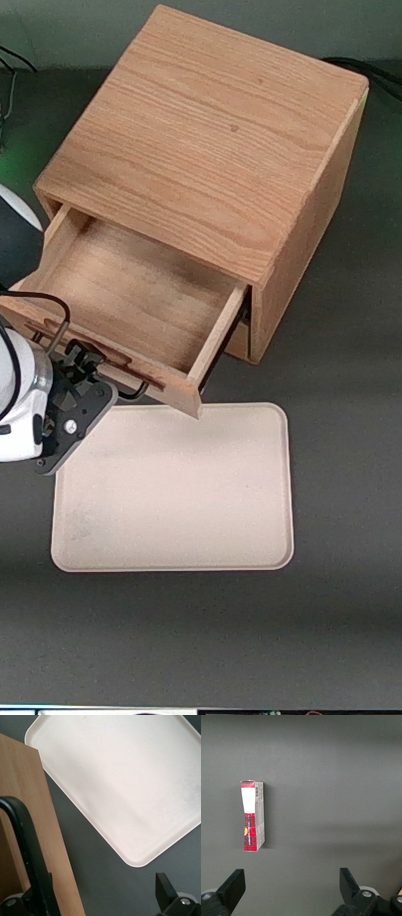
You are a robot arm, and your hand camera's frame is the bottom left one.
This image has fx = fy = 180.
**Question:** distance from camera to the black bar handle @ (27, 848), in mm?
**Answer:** Around 109 mm

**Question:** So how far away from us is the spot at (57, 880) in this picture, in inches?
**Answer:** Around 7.5 in

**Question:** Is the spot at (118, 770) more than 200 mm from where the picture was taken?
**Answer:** Yep

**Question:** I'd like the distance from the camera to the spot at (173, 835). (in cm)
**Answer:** Around 35.5 cm

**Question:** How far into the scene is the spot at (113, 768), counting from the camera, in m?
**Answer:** Around 0.366 m

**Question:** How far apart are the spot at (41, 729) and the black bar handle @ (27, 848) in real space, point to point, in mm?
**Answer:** Around 363 mm

